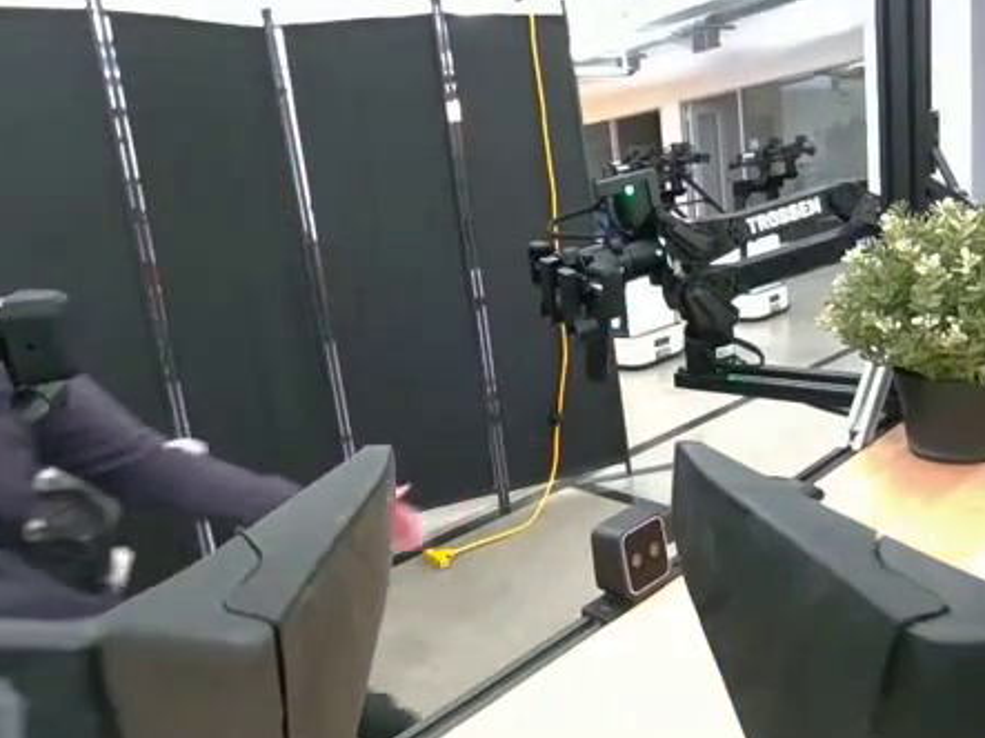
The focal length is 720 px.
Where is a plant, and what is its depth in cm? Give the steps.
Position in the image: (963, 301)
Opposite edges: (963, 203), (963, 379)
Size in the image = 379 - 203 = 176 px
Actual size: about 13.9 cm
Depth = focal length * actual size / size in the image = 720 * 13.9 / 176 = 56.9 cm
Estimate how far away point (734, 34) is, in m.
4.252
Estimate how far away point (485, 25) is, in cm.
248.2
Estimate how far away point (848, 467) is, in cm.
61.9
